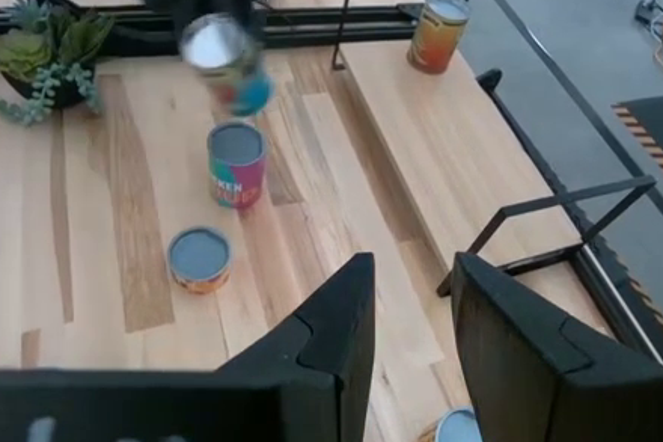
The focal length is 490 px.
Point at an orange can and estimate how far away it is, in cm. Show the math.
Location: (445, 15)
Opposite edges: (418, 24), (458, 41)
Size in pixels = sqrt((458 - 418)^2 + (41 - 24)^2) = 43 px
Real size ≈ 6.3 cm
Distance from the camera = focal length * real size / size in pixels = 490 * 6.3 / 43 = 71.8 cm
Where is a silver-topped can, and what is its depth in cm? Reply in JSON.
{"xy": [220, 52], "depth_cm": 47.1}
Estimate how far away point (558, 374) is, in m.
0.06
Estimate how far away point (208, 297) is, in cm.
52.0
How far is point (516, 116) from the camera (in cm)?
219.9
